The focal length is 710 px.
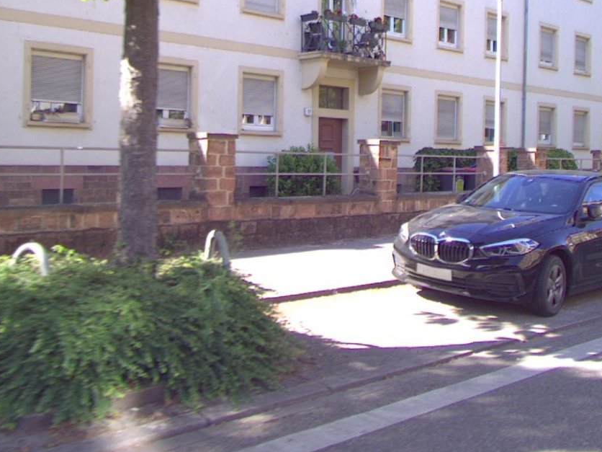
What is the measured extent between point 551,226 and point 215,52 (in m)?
11.6

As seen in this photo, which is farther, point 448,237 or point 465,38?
point 465,38

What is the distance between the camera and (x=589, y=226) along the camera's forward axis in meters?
7.78

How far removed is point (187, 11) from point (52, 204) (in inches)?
360

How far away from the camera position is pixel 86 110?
1521 centimetres

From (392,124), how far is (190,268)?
14.5 m

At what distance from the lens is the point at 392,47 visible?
21519mm

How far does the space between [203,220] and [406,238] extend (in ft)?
11.0

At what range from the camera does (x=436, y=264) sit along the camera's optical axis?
24.7 feet

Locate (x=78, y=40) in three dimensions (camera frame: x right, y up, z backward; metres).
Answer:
(-4.77, 3.81, -14.91)

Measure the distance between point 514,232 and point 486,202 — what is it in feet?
4.34

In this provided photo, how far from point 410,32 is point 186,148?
1371 centimetres

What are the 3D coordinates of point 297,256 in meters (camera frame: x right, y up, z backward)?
(-0.05, -0.39, -9.90)

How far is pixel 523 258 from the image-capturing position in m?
7.21

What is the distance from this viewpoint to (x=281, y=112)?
18805 millimetres

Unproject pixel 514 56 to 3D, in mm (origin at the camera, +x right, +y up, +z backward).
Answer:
(7786, 5958, -25910)

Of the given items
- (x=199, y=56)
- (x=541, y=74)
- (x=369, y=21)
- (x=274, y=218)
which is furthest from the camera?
(x=541, y=74)

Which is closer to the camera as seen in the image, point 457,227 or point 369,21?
point 457,227

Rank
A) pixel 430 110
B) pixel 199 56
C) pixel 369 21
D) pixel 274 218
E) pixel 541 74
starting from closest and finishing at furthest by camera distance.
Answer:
1. pixel 274 218
2. pixel 199 56
3. pixel 369 21
4. pixel 430 110
5. pixel 541 74

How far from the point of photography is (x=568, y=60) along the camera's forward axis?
28670 millimetres

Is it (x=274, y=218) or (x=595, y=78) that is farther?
(x=595, y=78)

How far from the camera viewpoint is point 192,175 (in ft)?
34.5

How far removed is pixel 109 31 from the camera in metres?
15.4
